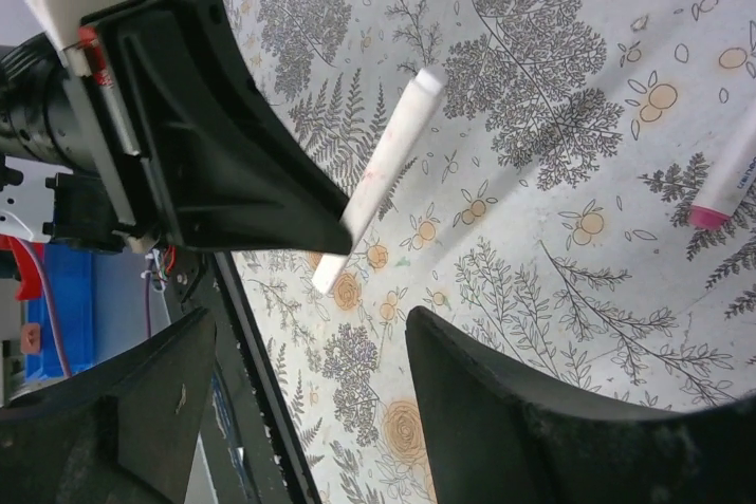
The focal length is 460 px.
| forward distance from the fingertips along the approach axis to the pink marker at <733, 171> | 5.2 cm |
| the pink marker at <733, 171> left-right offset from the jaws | 15.8 cm right |
